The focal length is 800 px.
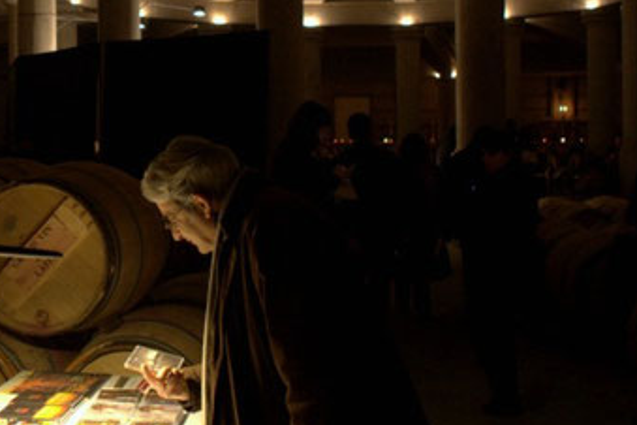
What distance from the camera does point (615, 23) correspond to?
18.0 metres

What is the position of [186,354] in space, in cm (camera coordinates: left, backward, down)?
(64, -387, 68)

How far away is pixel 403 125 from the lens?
22573 millimetres

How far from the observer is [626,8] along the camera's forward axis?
11.7 meters

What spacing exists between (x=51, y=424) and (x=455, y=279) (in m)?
8.77

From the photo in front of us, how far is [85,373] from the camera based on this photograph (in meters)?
3.53

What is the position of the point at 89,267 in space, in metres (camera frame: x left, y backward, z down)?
(1.23, -4.22, 0.30)

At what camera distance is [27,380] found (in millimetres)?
3243

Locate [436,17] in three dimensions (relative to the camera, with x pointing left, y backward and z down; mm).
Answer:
(-2867, -20227, -4815)

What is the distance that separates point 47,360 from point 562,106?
90.8 feet

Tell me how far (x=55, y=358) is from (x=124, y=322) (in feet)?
2.18

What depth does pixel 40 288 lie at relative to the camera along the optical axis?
420 centimetres

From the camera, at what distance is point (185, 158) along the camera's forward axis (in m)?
2.30

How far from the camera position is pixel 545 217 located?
9415 mm

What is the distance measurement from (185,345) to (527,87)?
27.6 m

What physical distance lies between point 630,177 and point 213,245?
1041cm

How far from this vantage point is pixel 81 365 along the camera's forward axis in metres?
3.70
